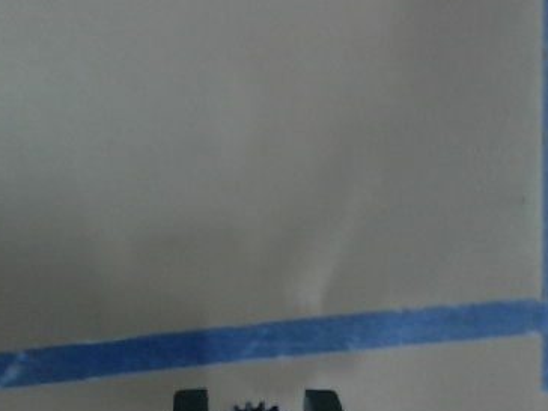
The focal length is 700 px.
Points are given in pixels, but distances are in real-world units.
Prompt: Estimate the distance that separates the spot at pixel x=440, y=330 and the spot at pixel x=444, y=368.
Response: 1 centimetre.

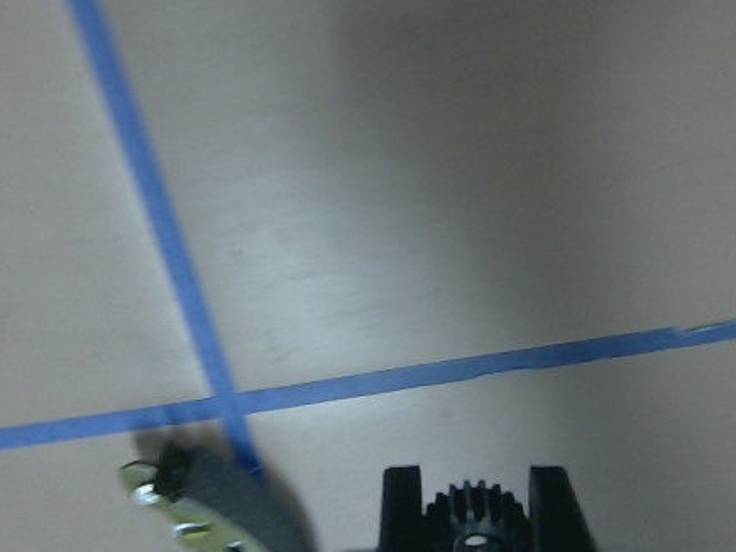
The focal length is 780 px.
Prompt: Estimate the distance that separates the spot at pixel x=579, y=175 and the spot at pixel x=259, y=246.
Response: 12 centimetres.

